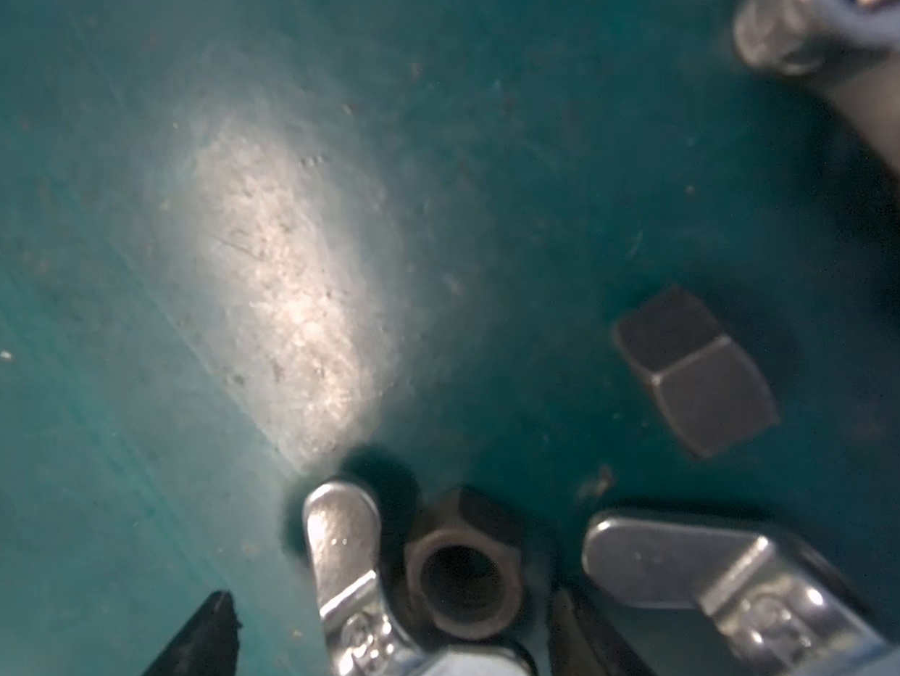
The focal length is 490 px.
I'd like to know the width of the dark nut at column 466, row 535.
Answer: About 2.1 centimeters
